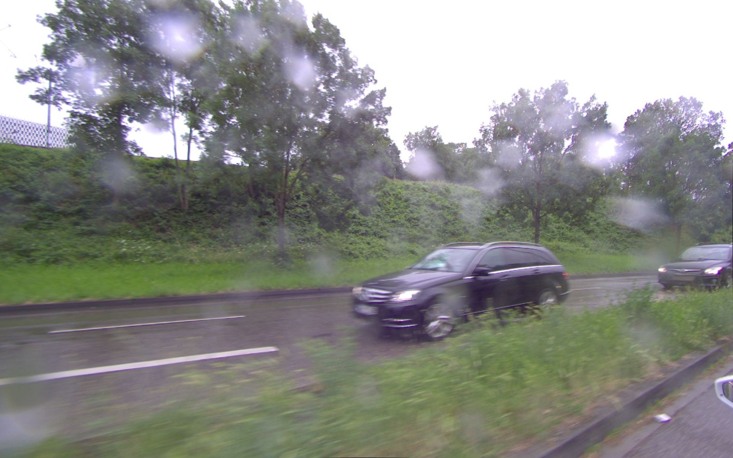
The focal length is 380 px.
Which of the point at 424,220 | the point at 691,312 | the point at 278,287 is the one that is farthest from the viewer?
the point at 424,220

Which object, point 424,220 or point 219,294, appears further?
point 424,220

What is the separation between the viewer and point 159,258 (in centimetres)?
1517

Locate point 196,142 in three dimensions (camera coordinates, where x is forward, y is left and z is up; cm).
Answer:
(1239, 570, 281)

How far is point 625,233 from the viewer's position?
35587mm

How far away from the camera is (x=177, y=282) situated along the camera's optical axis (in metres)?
10.9

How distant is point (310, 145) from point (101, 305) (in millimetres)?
7390

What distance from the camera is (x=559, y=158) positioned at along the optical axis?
21232 millimetres

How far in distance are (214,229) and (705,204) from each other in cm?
3165

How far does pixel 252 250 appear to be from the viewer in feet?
58.4

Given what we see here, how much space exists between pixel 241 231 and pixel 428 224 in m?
12.6

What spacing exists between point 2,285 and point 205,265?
5875mm

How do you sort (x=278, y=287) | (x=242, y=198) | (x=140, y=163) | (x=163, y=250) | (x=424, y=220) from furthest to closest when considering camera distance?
(x=424, y=220), (x=242, y=198), (x=140, y=163), (x=163, y=250), (x=278, y=287)

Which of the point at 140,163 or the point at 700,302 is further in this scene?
the point at 140,163

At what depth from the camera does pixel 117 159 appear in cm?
1898

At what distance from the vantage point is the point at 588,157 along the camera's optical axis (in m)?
19.0

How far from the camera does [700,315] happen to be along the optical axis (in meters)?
5.26

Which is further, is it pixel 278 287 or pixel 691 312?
pixel 278 287

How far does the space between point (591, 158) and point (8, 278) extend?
23444 mm

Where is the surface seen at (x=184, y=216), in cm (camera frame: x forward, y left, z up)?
(1972, 972, 74)

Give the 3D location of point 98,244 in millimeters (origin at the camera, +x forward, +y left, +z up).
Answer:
(15147, 10915, -503)

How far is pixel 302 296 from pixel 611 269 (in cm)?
1555

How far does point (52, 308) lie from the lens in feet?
29.3
